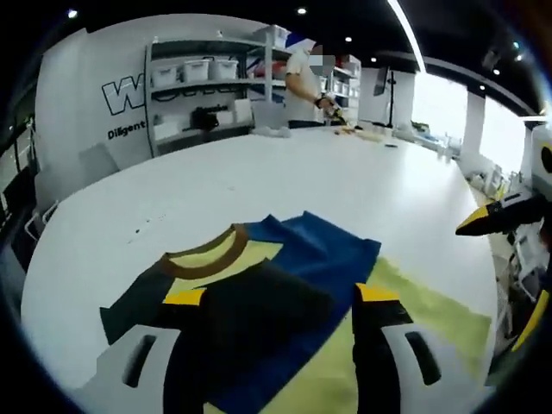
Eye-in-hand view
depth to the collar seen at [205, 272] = 205 mm.
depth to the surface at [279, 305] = 169 mm.
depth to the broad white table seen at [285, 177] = 460 mm.
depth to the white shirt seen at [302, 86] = 1181 mm.
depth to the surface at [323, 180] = 449 mm.
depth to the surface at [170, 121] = 1585 mm.
